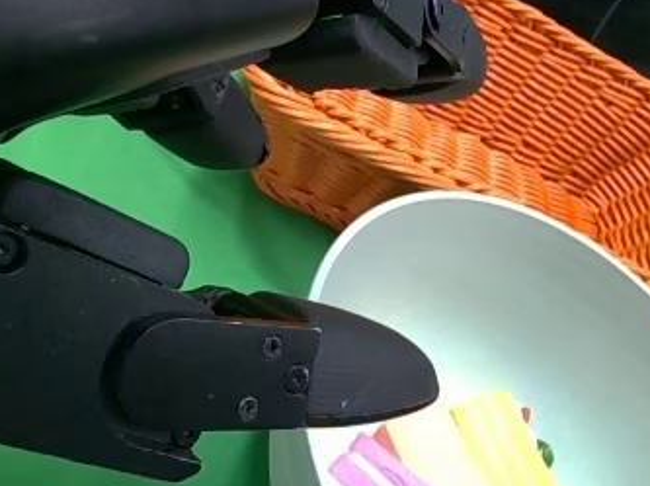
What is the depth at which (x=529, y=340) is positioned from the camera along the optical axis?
354 mm

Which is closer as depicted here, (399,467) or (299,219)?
(399,467)

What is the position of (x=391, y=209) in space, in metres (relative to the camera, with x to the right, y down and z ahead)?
(0.025, -0.012, 0.282)

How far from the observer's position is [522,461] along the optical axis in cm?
31.7

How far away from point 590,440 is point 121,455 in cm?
28.1

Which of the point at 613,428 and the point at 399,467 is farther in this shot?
the point at 613,428

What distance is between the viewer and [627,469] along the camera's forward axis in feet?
1.080

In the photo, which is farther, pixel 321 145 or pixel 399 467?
pixel 321 145

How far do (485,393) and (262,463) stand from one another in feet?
0.353

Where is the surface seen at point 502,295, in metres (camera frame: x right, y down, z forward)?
(0.081, 0.024, 0.348)

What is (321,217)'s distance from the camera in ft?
1.311

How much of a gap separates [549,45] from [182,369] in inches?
15.48

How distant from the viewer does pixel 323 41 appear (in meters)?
0.142

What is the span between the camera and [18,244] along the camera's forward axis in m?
0.100

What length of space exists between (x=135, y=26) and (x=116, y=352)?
0.049m

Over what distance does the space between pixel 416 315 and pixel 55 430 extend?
0.250 meters

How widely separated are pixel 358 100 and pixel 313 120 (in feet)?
0.463

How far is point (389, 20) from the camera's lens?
0.142m

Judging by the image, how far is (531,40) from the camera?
45.0cm

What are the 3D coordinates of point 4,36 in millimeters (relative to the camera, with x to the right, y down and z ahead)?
(-30, -20, 73)

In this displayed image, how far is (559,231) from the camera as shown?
32.8cm
